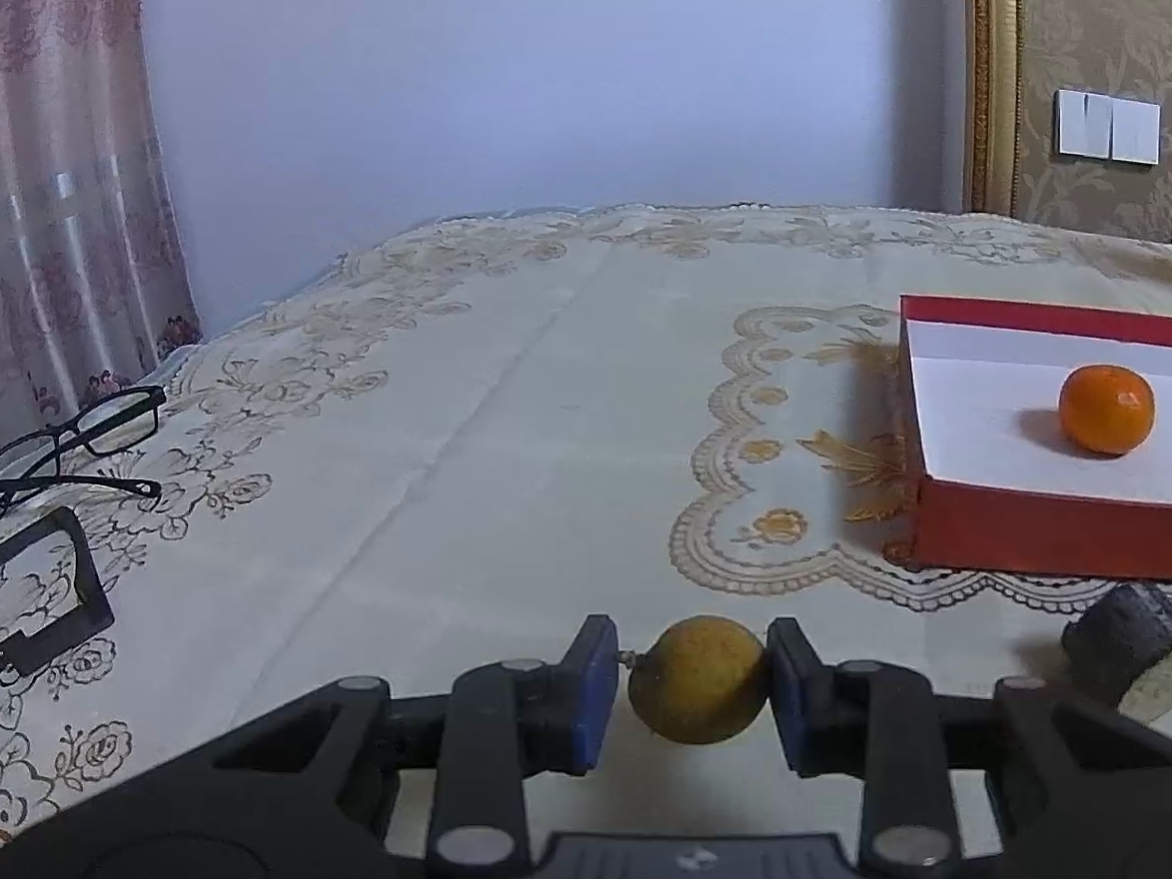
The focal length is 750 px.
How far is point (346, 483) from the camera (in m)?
0.30
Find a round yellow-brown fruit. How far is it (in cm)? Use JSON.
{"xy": [698, 680], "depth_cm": 12.8}
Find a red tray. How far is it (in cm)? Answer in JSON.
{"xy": [1166, 535], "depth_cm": 21.2}
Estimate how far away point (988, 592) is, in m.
0.23
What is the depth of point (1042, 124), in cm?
84.6
